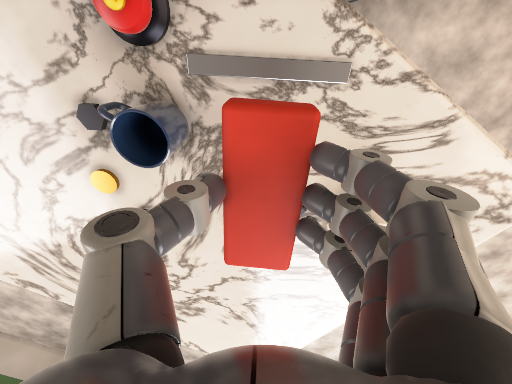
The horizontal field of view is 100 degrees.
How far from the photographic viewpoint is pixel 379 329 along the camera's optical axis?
0.069 m

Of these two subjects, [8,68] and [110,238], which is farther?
[8,68]

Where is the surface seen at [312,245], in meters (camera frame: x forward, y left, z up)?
(0.157, -0.041, -0.039)

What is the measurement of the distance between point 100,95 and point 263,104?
400mm

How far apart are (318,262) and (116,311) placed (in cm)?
56.1

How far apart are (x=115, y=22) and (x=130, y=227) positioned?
0.337 meters

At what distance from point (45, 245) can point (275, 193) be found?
2.486 ft

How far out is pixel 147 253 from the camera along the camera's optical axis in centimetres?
8.8

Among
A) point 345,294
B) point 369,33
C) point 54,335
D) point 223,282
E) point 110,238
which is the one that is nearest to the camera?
point 110,238

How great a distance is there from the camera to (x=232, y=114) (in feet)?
0.421

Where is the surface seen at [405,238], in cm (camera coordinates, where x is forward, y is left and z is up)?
(6.6, -4.6, -1.4)

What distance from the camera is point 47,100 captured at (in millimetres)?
397

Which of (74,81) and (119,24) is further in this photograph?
(74,81)

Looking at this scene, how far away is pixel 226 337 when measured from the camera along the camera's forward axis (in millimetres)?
793

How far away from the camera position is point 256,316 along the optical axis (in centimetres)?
71.1

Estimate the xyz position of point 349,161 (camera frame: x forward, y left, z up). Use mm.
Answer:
(119, -51, 17)

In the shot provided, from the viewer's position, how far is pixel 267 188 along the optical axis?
0.152 m

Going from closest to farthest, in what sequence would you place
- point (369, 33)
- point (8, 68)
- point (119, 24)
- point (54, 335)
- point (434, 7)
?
point (119, 24)
point (369, 33)
point (8, 68)
point (434, 7)
point (54, 335)

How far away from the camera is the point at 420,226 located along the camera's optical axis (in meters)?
0.066

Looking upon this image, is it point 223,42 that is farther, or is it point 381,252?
point 223,42

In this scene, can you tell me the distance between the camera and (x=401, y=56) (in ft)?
1.090

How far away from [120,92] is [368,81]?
0.420 metres

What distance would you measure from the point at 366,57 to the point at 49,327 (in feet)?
11.666
